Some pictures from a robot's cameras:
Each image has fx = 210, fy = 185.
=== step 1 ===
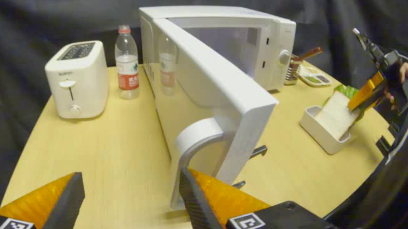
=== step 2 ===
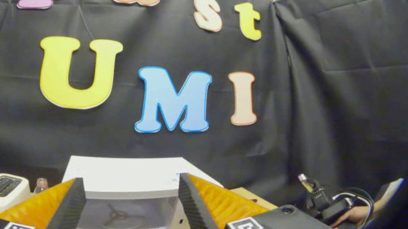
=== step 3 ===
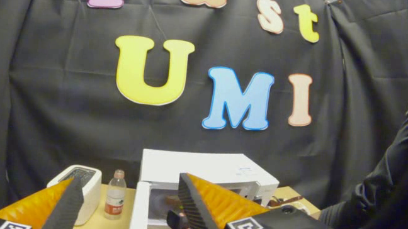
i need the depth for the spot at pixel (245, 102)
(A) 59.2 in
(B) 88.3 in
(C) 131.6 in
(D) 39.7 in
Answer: (D) 39.7 in
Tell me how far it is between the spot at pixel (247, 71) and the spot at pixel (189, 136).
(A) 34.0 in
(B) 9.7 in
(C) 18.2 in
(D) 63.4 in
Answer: (C) 18.2 in
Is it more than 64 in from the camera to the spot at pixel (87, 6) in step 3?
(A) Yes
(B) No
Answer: (B) No
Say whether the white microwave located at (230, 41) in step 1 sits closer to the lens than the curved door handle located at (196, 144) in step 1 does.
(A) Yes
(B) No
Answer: (B) No
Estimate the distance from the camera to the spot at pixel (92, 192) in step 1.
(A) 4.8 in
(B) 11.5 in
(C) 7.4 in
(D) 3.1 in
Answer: (B) 11.5 in
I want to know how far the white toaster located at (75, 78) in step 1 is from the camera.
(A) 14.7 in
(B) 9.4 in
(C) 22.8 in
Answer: (A) 14.7 in
